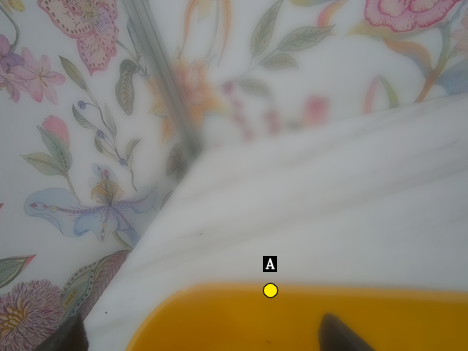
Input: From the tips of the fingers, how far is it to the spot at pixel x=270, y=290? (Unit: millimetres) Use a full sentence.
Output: The spot at pixel x=270, y=290 lies roughly 66 mm from the fingertips.
